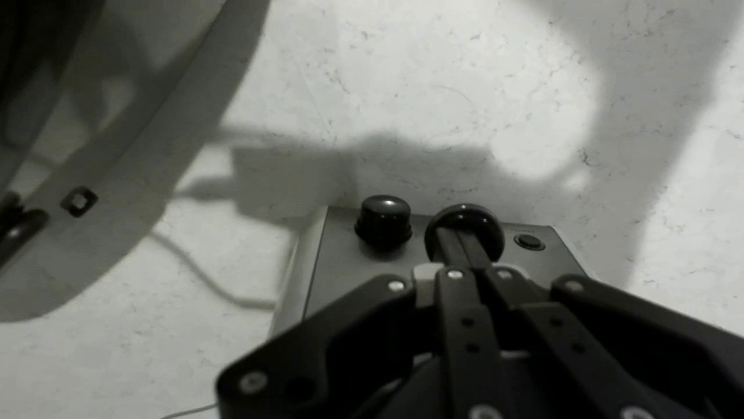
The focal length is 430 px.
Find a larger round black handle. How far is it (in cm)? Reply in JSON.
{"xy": [468, 214], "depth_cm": 17.0}
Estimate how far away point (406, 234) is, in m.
0.21
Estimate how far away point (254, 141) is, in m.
0.25
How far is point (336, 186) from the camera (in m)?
0.26
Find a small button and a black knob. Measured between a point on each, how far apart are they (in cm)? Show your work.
Small button: at (528, 242), depth ≈ 22.3 cm
Black knob: at (382, 223), depth ≈ 20.6 cm
Difference in the image plane ≈ 7.7 cm
Depth difference = 22.3 - 20.6 = 1.7 cm
Straight-line distance = √(difference in the image plane² + depth difference²) = √(7.7² + 1.7²) = 7.9 cm
